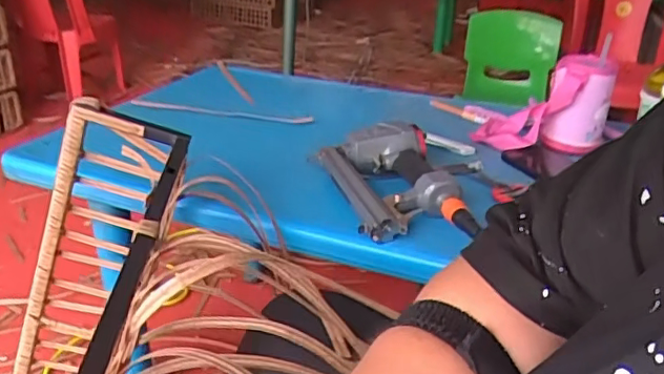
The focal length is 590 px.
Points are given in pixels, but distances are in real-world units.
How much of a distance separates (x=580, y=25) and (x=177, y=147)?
1.853 metres

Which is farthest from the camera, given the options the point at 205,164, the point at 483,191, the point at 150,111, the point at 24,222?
the point at 24,222

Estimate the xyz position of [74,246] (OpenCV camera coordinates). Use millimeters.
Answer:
(-323, 74, 740)

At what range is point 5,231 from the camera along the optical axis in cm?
153.5

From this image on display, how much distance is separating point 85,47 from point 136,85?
1.471 ft

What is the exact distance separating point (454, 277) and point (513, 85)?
1.764 m

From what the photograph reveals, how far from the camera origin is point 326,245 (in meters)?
0.682

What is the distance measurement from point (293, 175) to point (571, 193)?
0.923m

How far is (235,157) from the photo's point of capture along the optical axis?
113.5 centimetres

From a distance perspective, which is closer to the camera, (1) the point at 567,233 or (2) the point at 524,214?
(1) the point at 567,233

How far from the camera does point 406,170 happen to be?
81.6 centimetres

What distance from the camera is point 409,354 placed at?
0.277 m

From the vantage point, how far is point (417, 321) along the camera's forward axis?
0.299 meters

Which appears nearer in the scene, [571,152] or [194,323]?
[194,323]

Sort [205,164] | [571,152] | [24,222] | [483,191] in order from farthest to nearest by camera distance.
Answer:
[24,222]
[571,152]
[483,191]
[205,164]

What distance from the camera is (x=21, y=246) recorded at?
1495mm

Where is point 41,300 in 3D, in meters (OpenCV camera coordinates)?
(-0.370, 0.145, 0.752)

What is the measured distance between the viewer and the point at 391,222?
658 mm

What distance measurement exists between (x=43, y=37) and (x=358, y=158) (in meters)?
1.901

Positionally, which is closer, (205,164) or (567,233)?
(567,233)

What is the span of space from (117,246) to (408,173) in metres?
0.396

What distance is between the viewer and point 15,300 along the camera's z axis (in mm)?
1285

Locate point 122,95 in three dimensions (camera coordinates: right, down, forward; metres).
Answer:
(-0.963, -0.422, 2.712)
